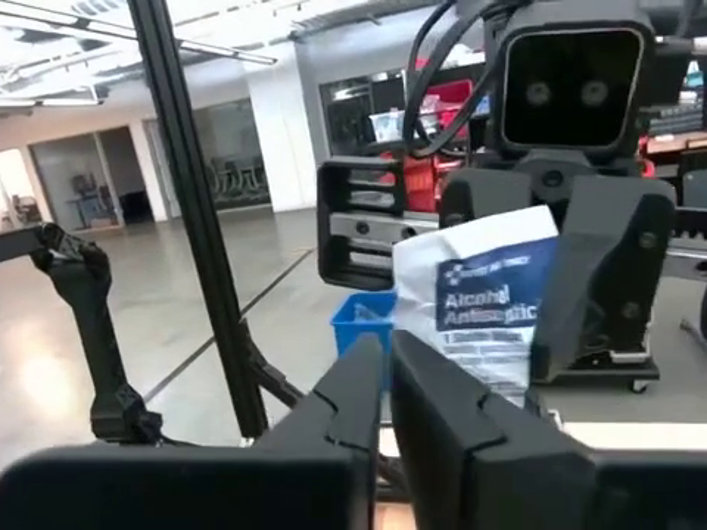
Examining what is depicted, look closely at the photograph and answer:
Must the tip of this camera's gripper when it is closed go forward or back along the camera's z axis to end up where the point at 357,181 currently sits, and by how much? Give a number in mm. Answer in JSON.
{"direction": "forward", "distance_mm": 98}

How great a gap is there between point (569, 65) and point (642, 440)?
72.6 centimetres

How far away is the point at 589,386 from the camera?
220.7 cm

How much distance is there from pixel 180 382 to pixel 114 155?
3.803m

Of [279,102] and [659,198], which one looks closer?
[659,198]

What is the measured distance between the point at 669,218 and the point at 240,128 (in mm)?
6154

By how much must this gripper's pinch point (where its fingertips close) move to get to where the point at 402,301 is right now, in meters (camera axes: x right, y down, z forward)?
(0.007, -0.010, 0.016)

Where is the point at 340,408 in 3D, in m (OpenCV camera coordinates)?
(-0.002, 0.020, 0.068)

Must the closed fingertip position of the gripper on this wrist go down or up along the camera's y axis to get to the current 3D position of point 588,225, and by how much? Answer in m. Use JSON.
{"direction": "up", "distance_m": 0.031}

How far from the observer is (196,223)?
604 mm

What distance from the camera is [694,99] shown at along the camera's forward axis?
3.892 m

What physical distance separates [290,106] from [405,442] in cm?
603.0

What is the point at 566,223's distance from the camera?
0.507 feet

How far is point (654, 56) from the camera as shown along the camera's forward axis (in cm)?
16.7

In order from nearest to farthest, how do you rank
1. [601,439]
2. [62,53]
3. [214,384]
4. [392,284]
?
1. [392,284]
2. [601,439]
3. [214,384]
4. [62,53]

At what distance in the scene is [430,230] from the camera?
0.199 metres

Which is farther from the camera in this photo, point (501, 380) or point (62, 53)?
point (62, 53)

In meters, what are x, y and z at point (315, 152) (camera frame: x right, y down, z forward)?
(-0.469, -1.385, 5.870)

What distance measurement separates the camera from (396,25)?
5340mm

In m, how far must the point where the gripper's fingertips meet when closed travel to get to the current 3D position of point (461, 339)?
0.023

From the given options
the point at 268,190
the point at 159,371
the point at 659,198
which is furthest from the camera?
the point at 268,190

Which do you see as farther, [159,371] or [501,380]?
[159,371]

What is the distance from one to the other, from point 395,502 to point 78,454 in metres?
0.725

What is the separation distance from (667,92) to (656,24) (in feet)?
0.078

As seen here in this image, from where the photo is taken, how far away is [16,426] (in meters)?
2.628

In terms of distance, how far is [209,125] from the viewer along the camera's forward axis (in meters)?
5.892

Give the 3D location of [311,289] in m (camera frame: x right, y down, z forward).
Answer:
(-0.357, 0.205, 4.005)
